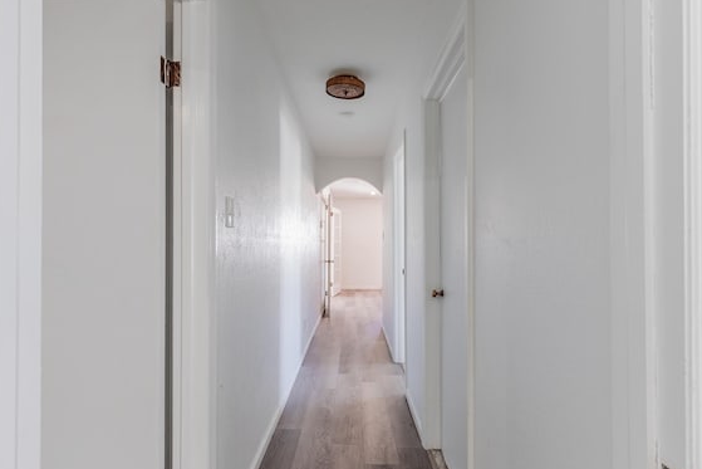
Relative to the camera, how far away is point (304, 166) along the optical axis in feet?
14.4

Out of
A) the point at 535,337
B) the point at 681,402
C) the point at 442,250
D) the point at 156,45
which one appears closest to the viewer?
the point at 681,402

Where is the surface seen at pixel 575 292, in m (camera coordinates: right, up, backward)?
(0.42, -0.11, -0.79)

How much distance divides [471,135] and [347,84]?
163cm

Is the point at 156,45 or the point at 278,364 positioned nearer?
the point at 156,45

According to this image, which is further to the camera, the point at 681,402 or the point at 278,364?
the point at 278,364

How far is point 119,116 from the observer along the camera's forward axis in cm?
137

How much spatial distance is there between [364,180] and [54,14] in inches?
171

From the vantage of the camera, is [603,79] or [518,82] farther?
[518,82]

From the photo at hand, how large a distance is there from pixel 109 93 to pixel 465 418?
1.83 meters

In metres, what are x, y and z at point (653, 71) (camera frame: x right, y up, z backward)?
(0.35, 0.19, -0.49)

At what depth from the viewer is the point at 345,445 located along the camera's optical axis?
2.41 meters

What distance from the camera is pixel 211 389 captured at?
144 cm

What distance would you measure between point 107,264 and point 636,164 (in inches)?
56.1

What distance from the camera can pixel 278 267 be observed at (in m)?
2.84

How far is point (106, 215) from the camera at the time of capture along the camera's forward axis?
4.50 ft

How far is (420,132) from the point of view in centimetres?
257

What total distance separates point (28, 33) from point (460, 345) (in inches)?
70.1

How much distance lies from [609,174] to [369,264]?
31.1 feet

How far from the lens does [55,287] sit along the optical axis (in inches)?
53.7

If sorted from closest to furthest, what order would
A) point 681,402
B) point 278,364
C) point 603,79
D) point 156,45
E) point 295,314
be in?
point 681,402 → point 603,79 → point 156,45 → point 278,364 → point 295,314

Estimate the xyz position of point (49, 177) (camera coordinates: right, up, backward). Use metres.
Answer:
(-0.97, 0.18, -1.37)

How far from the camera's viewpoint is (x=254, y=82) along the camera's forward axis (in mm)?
2174
